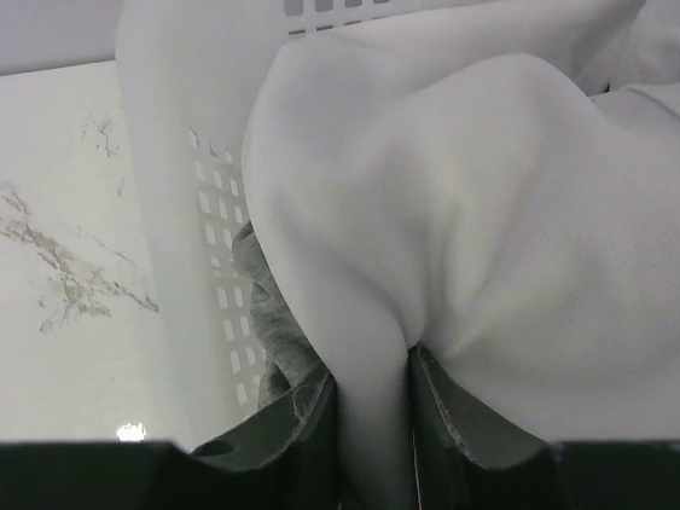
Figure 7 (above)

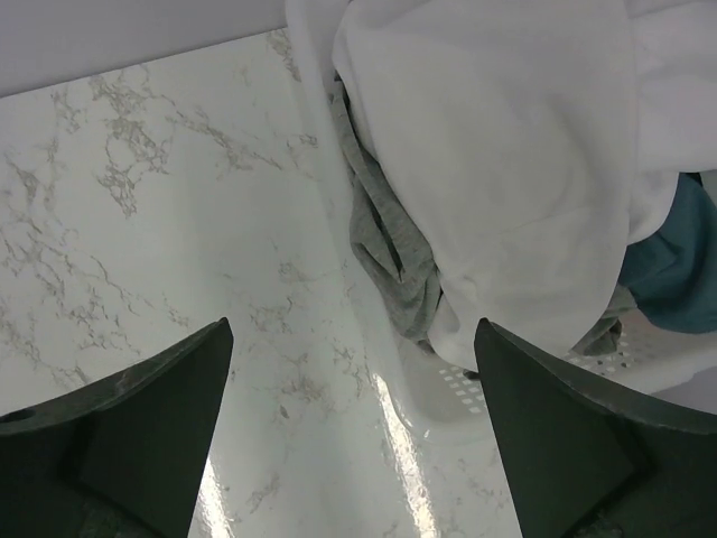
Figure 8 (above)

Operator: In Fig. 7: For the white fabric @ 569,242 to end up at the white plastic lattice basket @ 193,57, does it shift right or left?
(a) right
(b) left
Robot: b
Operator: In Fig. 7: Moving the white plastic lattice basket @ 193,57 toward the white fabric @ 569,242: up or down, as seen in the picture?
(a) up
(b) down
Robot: b
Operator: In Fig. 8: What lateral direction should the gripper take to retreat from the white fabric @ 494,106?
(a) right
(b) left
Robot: b
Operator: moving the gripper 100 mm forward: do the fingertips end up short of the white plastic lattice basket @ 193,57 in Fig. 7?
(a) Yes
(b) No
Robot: b
